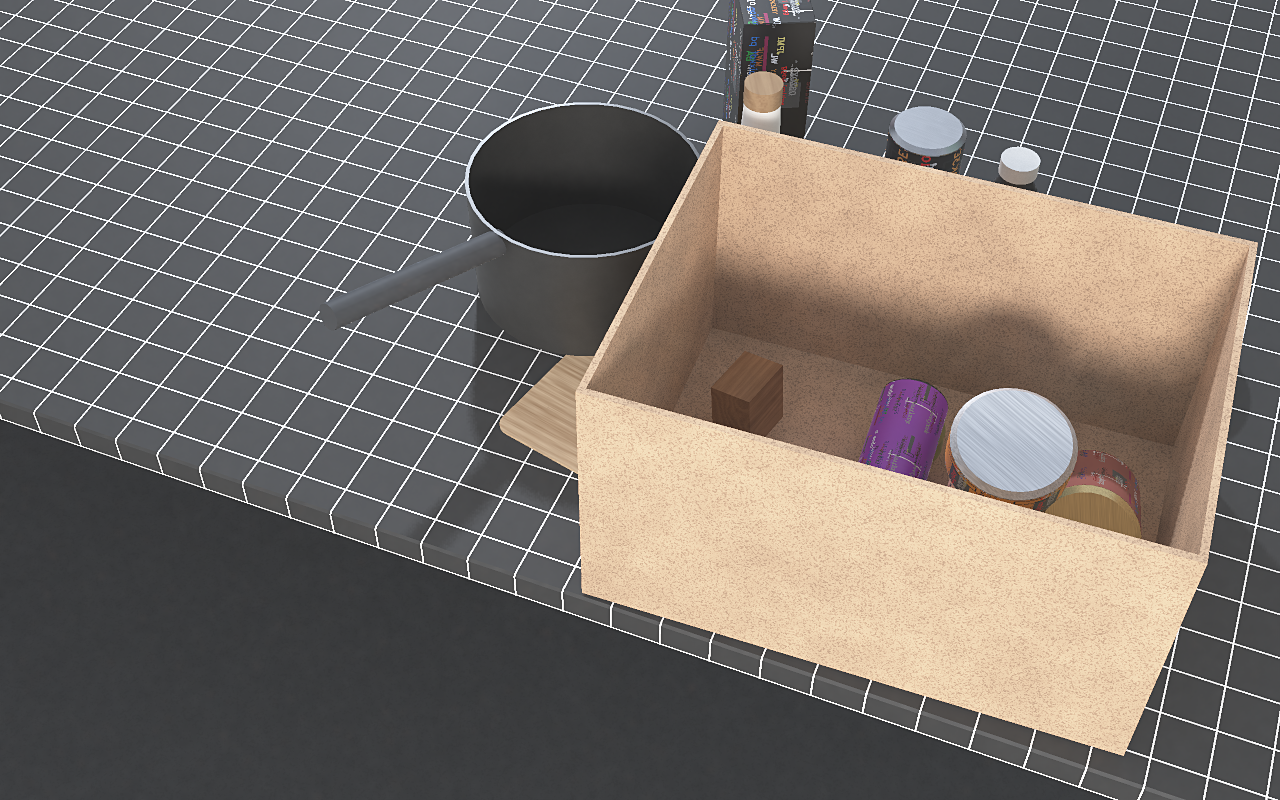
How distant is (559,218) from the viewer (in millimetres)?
1498

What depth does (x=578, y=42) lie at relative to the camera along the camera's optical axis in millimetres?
1691

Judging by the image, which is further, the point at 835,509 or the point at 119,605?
the point at 119,605

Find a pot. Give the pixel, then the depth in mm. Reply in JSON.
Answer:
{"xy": [553, 206], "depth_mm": 1507}

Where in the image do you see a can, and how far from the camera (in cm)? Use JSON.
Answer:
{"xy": [1012, 448], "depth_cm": 109.8}

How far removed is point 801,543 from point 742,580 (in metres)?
0.070

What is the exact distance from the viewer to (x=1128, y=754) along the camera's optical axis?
44.73 inches

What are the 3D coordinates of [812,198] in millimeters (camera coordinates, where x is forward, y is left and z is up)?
(1267, -133, 155)

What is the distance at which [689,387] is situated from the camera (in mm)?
1359

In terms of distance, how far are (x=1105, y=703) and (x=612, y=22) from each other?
0.923 m

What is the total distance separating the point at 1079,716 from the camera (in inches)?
44.04

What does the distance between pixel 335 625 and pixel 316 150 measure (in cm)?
64.1

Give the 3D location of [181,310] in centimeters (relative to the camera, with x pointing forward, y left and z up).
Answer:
(142.3, 39.7, 7.7)

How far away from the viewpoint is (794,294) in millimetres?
1345

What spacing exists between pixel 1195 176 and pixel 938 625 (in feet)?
2.182

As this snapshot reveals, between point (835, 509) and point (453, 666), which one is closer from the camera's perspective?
point (835, 509)

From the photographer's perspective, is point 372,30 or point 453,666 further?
point 453,666

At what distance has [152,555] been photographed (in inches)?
79.82

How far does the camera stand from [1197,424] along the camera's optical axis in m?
1.184
